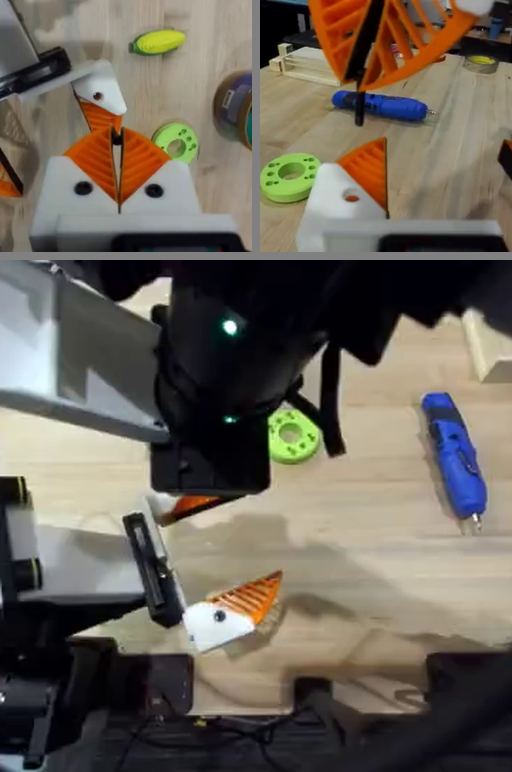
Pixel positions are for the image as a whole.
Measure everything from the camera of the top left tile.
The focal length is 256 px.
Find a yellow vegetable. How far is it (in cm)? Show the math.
Location: (158, 42)
Opposite edges: (155, 31), (159, 54)
Span in the image = √((159 - 155)² + (54 - 31)²) = 23 px
True span ≈ 3.6 cm
Depth = focal length × true span / span in the image = 256 × 3.6 / 23 = 40.1 cm
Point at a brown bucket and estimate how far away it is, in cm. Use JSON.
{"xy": [235, 94], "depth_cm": 42.1}
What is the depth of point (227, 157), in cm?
52.3
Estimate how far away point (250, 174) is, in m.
0.550
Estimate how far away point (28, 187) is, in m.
0.444
